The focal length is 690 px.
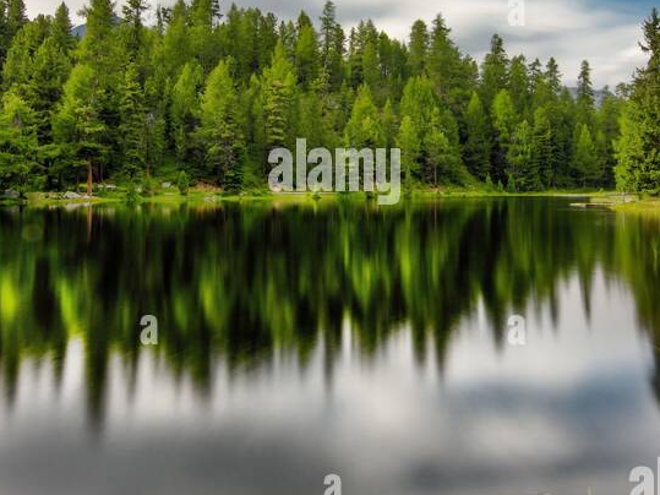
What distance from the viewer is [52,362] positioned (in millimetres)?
15718

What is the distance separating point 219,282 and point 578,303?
13025 millimetres

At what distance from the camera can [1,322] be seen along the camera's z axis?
63.6 ft

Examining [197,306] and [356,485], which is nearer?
[356,485]

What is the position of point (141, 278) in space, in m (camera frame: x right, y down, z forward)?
(-7.37, 1.20, 26.96)

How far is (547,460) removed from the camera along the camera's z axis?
10.7 m

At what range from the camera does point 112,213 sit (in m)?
63.7

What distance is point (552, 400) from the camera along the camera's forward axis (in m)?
13.8

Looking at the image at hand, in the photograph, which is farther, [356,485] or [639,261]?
[639,261]

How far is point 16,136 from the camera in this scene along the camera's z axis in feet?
233

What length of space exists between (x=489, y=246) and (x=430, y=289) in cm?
1466

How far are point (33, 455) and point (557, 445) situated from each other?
329 inches

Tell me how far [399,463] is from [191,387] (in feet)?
17.3

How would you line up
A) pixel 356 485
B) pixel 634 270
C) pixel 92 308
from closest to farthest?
pixel 356 485 < pixel 92 308 < pixel 634 270

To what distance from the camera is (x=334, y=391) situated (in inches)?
556

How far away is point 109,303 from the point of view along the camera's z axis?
22258mm

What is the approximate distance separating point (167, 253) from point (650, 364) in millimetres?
24783

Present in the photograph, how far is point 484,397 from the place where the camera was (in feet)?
45.5

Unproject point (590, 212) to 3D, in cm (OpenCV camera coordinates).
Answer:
(2495, -339, 6559)

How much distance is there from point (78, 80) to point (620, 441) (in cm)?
7676

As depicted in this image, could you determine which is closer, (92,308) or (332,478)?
(332,478)

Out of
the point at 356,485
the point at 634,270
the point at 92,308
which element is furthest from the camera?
the point at 634,270

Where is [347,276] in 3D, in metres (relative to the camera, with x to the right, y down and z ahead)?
(0.72, 1.18, 28.90)
